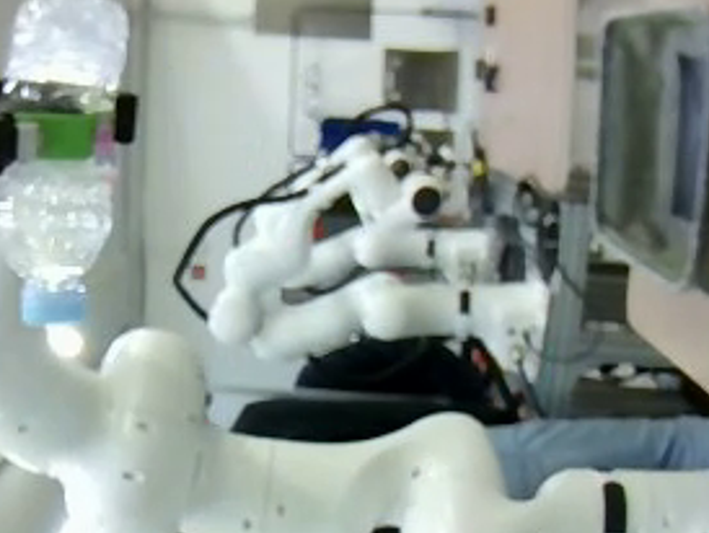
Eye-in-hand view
the spot at column 679, row 128 depth (from camera):
0.89 meters
the spot at column 588, row 335 camera distance:
1.85 meters
nearest pick (the spot at column 492, row 164, the spot at column 547, row 280):
the spot at column 547, row 280
the spot at column 218, row 99/the spot at column 687, row 156 closer to camera:
the spot at column 687, row 156
depth at the spot at column 674, row 120:
0.91 meters
